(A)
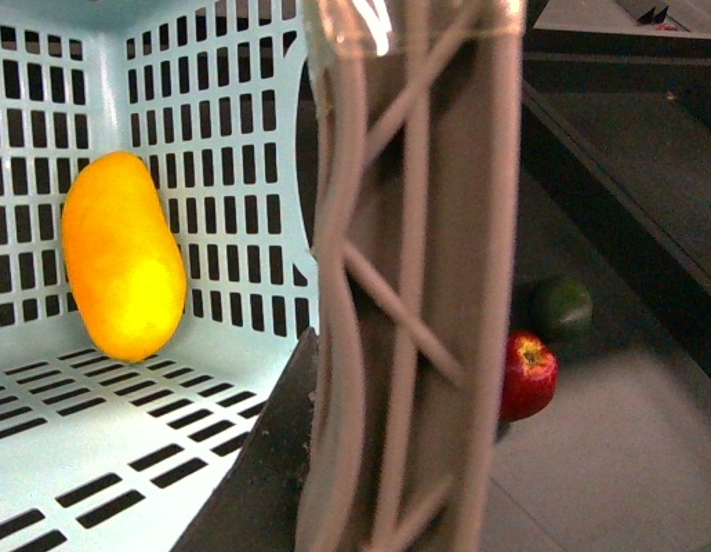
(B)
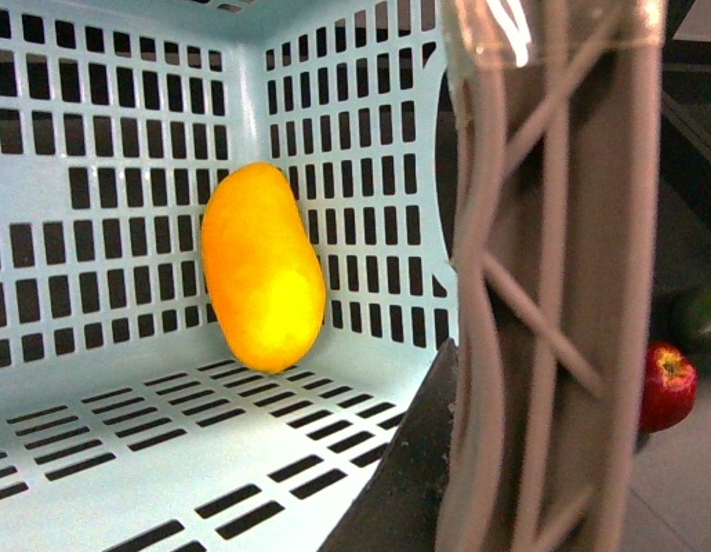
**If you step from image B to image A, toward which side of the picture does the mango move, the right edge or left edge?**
left edge

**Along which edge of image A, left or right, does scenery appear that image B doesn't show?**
right

